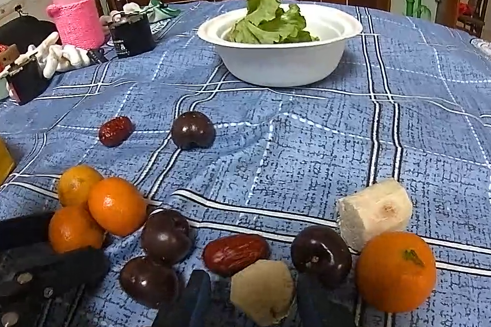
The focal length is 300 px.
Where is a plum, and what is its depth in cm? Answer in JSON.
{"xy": [321, 255], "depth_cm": 12.6}
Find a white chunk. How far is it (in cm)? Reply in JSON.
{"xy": [375, 211], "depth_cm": 12.6}
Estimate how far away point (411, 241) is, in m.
0.111
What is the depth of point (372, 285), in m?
0.113
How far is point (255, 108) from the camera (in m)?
0.222
